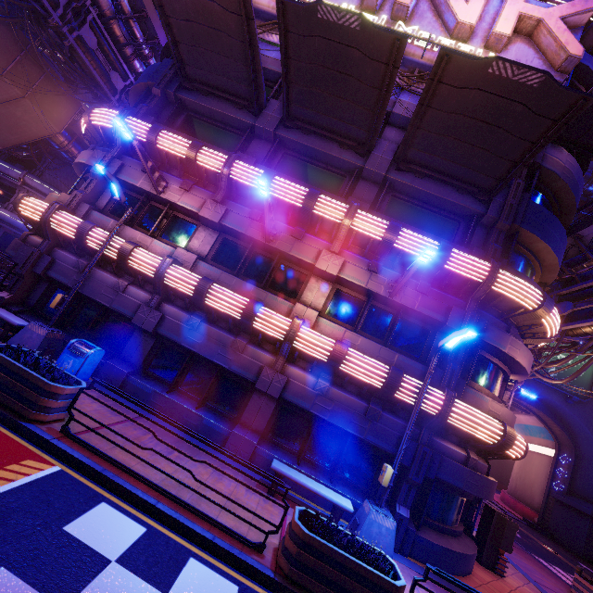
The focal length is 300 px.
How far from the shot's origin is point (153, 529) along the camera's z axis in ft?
17.1

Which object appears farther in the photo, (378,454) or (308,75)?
(308,75)

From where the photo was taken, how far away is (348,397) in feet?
32.2

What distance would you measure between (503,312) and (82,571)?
1275 cm

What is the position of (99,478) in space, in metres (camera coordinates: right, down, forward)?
(-3.75, 3.47, 5.65)

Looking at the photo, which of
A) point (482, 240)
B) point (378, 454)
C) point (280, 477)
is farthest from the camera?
point (482, 240)

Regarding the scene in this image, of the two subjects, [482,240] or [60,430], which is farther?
[482,240]

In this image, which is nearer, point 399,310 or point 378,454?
point 378,454

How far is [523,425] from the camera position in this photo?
129 ft

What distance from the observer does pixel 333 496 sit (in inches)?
323

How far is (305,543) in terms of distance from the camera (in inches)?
212

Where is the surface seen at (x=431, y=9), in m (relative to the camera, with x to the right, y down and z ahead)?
(5.76, -12.25, 12.66)

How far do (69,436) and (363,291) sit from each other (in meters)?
9.24

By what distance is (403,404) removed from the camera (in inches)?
363

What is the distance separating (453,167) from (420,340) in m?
6.62

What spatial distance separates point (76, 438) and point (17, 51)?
24.0 metres

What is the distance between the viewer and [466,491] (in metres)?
9.30

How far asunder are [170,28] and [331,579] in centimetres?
1730

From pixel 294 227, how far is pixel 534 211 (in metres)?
9.25

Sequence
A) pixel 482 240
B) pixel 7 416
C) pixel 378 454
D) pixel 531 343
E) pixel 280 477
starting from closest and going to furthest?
1. pixel 7 416
2. pixel 280 477
3. pixel 378 454
4. pixel 482 240
5. pixel 531 343

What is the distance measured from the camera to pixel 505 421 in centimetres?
1017

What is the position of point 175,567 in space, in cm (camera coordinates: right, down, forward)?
(-190, 426, 466)

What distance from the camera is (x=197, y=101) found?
13.1 metres
